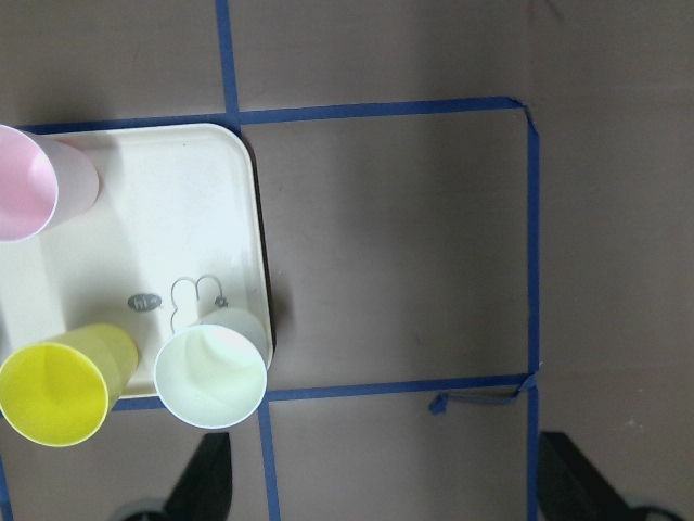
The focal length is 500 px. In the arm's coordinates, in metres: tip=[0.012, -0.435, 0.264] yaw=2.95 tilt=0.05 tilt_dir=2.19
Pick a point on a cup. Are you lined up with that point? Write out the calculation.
Cup: at (61, 384)
Going straight down, the gripper lands at: (355, 284)
Offset right in the image ≈ -0.231 m
Offset up in the image ≈ -0.064 m
Image right, in the arm's axes = (cos(yaw), sin(yaw)) = (cos(2.95), sin(2.95)) = (-0.982, 0.190)
Image up, in the arm's axes = (-sin(yaw), cos(yaw)) = (-0.190, -0.982)
Move = offset right × image right + offset up × image up = -0.231 × (-0.982, 0.190) + (-0.064) × (-0.190, -0.982) = (0.239, 0.019) m
New position = tip + move = (0.012, -0.435) + (0.239, 0.019) = (0.251, -0.416) m
Distance to move = √(0.239² + 0.019²) = 0.240 m
Lined up (within 0.02 m)? 0.240 ≥ 0.02, so no
